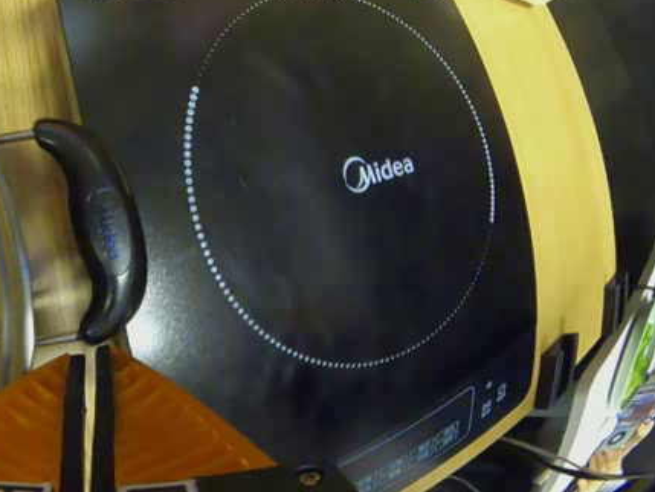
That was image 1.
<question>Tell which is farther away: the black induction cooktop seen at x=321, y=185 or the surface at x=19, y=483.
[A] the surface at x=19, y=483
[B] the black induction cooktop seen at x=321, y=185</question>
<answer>[B]</answer>
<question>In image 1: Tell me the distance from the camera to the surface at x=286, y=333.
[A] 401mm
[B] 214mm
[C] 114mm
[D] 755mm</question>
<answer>[B]</answer>
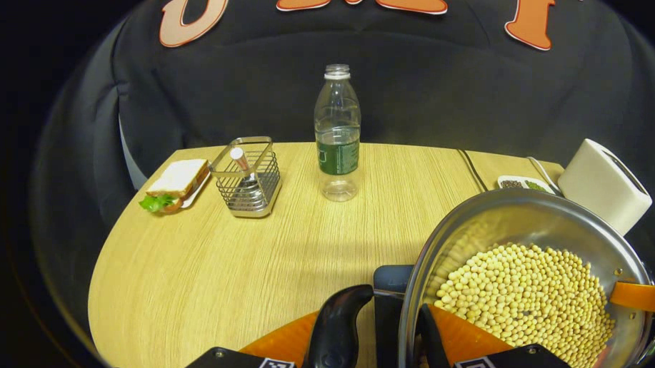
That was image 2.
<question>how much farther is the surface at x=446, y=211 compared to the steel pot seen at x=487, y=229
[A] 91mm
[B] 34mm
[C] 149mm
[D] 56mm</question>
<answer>[C]</answer>
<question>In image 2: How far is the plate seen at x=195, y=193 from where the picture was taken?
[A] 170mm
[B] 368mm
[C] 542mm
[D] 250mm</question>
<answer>[B]</answer>
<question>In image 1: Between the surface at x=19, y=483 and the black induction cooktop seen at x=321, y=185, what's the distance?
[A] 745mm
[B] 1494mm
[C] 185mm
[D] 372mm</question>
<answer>[C]</answer>
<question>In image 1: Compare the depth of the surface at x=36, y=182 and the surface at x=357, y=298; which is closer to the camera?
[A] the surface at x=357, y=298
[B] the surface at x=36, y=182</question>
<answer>[B]</answer>
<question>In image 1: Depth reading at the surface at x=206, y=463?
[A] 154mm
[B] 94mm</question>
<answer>[B]</answer>
